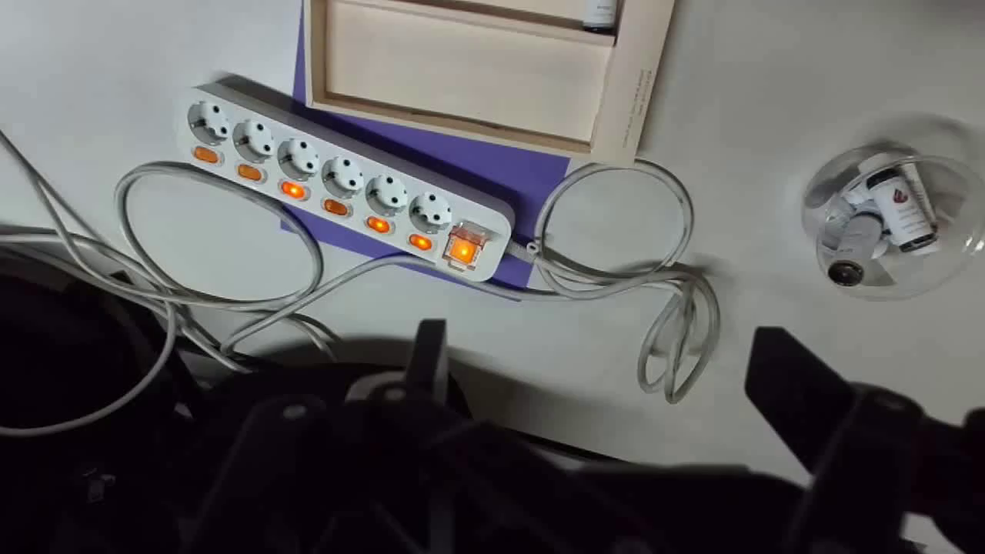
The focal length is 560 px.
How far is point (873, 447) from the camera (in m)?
0.094
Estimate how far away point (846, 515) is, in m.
0.076
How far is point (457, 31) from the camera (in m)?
0.470
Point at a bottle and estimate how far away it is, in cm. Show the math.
Location: (908, 224)
Edge pixels: (878, 171), (920, 248)
Size in the image = sqrt((920 - 878)^2 + (248 - 171)^2) = 88 px
Physical size: about 6.6 cm
Depth = focal length * physical size / size in the image = 560 * 6.6 / 88 = 42.0 cm
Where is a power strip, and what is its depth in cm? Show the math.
Location: (248, 141)
Edge pixels: (177, 110), (505, 249)
Size in the image = sqrt((505 - 177)^2 + (249 - 110)^2) = 356 px
Physical size: about 31.4 cm
Depth = focal length * physical size / size in the image = 560 * 31.4 / 356 = 49.4 cm
